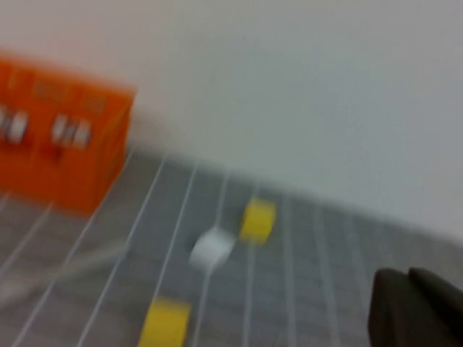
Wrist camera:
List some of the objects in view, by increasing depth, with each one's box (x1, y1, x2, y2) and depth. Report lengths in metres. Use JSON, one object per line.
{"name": "yellow block", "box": [138, 299, 191, 347], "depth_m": 0.371}
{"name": "white block", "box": [73, 121, 91, 149], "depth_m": 0.444}
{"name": "orange box", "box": [0, 52, 136, 213], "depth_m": 0.449}
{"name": "white block", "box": [190, 227, 237, 273], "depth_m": 0.476}
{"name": "white block", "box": [8, 112, 28, 144], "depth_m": 0.515}
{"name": "yellow block", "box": [240, 199, 276, 244], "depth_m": 0.539}

